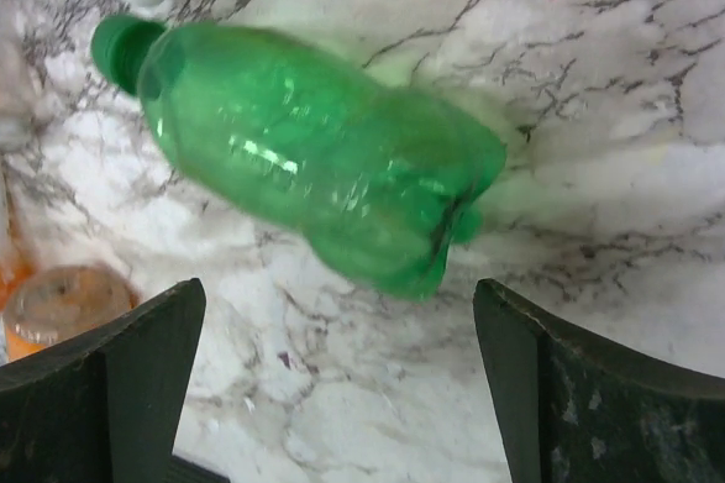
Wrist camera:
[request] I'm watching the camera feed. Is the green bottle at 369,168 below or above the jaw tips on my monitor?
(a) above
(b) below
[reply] a
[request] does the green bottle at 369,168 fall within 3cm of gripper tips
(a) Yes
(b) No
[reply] b
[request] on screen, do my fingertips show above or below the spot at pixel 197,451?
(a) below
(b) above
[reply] b
